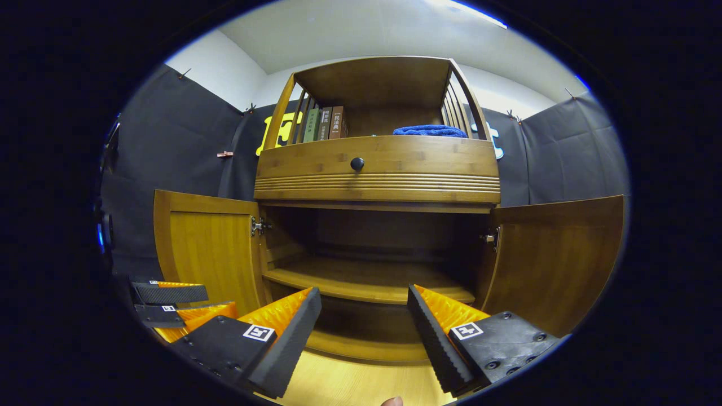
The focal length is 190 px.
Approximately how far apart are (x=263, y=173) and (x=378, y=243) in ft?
1.63

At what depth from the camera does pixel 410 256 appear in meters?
0.66

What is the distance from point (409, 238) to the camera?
0.67 m

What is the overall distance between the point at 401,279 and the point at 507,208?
0.34 meters

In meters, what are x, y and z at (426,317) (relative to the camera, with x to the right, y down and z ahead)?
(0.040, 0.077, 0.087)

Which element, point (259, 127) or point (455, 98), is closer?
point (455, 98)

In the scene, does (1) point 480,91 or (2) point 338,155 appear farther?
(1) point 480,91

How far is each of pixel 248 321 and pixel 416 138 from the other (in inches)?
14.81

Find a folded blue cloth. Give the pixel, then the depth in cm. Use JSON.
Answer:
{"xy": [429, 131], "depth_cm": 38.6}

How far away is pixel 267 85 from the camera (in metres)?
0.97

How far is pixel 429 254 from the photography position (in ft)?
2.13

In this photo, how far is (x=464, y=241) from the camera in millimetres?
464

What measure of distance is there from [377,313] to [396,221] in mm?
468

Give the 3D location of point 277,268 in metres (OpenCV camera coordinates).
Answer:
(-0.250, 0.205, 0.465)

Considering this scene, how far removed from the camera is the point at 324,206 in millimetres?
347

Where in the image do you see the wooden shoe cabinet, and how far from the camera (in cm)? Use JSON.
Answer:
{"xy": [375, 169], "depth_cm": 32.3}

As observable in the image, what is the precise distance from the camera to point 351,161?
1.034 feet

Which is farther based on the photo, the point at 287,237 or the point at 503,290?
the point at 287,237

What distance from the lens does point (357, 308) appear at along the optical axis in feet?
2.31
